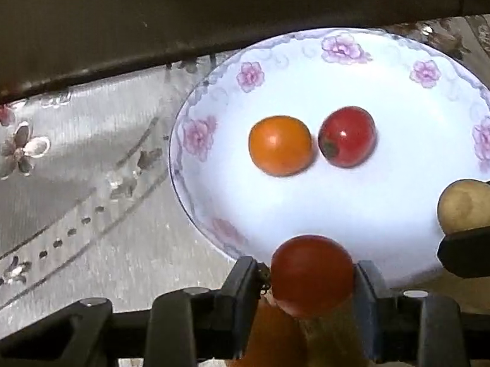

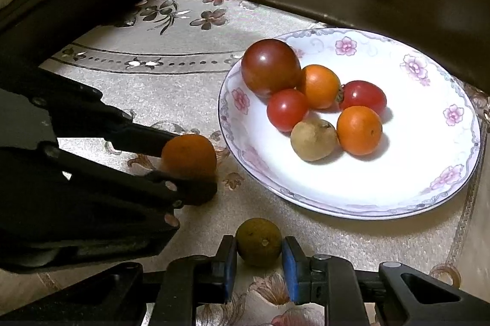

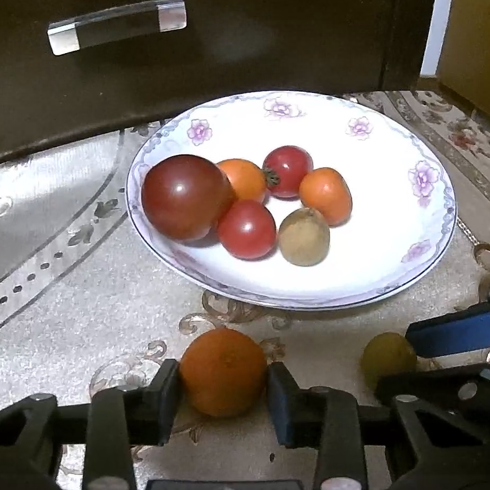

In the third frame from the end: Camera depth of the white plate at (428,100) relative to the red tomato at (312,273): farther.
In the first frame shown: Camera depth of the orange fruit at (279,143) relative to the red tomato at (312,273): farther.
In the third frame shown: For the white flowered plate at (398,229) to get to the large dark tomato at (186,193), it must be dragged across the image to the left.
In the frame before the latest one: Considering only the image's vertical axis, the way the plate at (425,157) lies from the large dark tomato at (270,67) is down.
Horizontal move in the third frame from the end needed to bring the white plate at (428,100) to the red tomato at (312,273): left.
